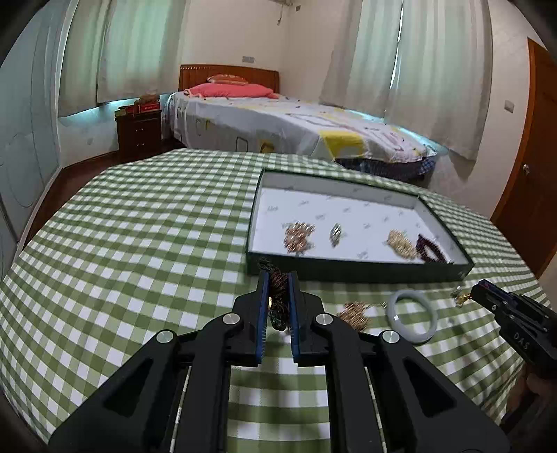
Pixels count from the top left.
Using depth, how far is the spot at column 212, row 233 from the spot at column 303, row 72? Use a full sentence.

In the real scene, the spot at column 212, row 233 and the spot at column 303, row 72 are separated by 2752 millimeters, point to point.

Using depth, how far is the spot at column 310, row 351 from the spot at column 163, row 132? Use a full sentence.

In the real scene, the spot at column 310, row 351 and the spot at column 163, row 132 are separated by 2477 millimeters, point to point.

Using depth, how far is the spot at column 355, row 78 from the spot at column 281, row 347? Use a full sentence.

In the real scene, the spot at column 355, row 78 and the spot at column 281, row 347 are separated by 2238 millimeters, point to point.

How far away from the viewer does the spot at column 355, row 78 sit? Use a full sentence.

The depth of the spot at column 355, row 78 is 1628 millimeters.

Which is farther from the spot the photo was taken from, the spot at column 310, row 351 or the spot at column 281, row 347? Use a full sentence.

Given the spot at column 310, row 351 and the spot at column 281, row 347, the farther one from the lens is the spot at column 281, row 347.

